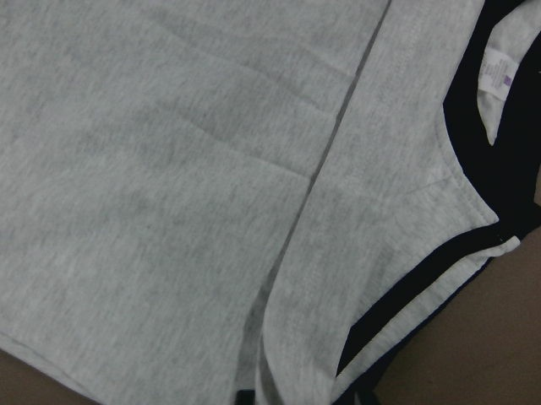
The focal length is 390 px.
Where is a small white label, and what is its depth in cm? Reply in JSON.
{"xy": [499, 67], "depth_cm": 22.0}
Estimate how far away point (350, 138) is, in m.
0.212
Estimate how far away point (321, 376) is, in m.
0.189
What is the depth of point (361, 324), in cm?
19.7
